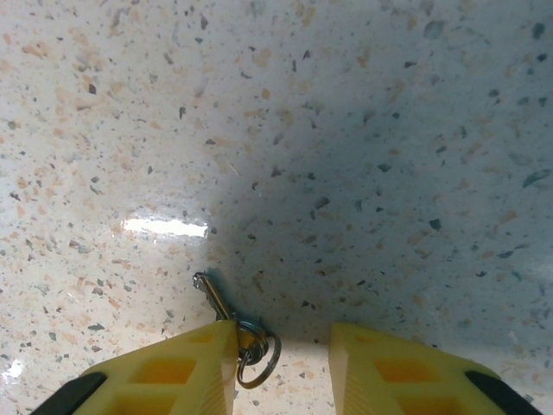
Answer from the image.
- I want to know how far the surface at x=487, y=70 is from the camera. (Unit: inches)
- about 2.5 inches
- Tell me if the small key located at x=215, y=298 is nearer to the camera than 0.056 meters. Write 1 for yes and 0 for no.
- 0
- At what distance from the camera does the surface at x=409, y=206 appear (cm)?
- about 7.5 centimeters
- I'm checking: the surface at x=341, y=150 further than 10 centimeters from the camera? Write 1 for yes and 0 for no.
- 0
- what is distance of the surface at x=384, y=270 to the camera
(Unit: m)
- about 0.082 meters
